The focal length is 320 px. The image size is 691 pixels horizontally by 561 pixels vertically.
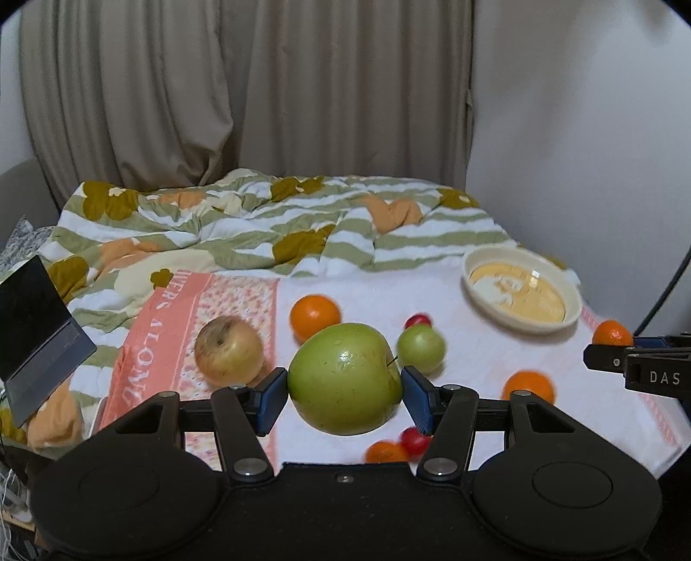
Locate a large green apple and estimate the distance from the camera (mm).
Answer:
(343, 378), 128 mm

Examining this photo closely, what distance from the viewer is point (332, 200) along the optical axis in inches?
44.05

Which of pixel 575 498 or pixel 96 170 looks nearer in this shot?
pixel 575 498

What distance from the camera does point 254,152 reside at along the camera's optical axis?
4.348ft

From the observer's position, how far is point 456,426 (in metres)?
0.080

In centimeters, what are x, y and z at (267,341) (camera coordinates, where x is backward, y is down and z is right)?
(-36.8, 4.7, -9.2)

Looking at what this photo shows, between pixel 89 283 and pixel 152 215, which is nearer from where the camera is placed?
pixel 89 283

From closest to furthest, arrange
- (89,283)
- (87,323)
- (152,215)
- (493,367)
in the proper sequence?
(493,367) < (87,323) < (89,283) < (152,215)

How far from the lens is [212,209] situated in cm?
99.1

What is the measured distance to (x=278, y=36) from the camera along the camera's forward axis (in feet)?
3.285

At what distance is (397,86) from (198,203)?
100.3cm

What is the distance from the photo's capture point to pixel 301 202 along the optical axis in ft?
3.680

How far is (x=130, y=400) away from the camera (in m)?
0.277

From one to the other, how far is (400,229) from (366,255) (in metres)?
0.236

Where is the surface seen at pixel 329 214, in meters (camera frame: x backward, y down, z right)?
(-1.016, -0.278, -0.054)

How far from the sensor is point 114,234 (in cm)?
82.9

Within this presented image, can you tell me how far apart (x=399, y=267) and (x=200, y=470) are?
80.7cm

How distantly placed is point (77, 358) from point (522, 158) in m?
1.533
